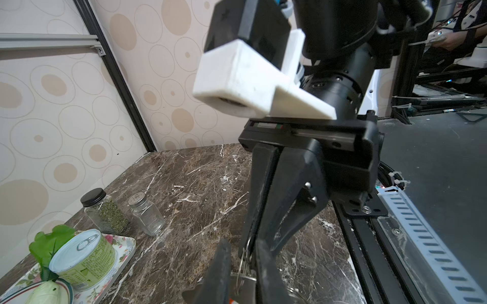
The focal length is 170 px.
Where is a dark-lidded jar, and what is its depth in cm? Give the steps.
Pixel: (102, 210)
Edge pixels: (87, 192), (121, 232)
Size in the image = sqrt((121 - 87)^2 + (232 - 192)^2) = 52 px
True size ≈ 11.2 cm
Distance = focal length * true size / size in the image = 170 * 11.2 / 52 = 36.6 cm
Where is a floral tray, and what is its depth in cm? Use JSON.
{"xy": [117, 243], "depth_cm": 37.4}
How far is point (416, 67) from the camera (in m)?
0.503
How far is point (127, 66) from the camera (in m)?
0.681
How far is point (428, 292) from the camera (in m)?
0.215
